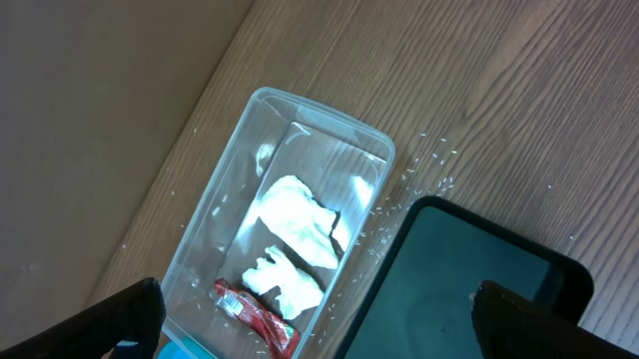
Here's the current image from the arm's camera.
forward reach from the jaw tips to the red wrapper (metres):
0.256
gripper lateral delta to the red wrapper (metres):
left: 0.108
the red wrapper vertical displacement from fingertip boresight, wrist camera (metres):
down: 0.267
